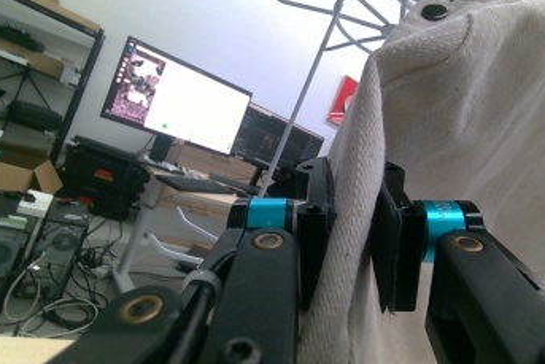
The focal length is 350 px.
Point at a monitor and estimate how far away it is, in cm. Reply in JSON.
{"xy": [167, 99], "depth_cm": 158.9}
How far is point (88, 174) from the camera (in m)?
2.397
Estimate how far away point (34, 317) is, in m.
1.274
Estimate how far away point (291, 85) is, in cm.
321.7
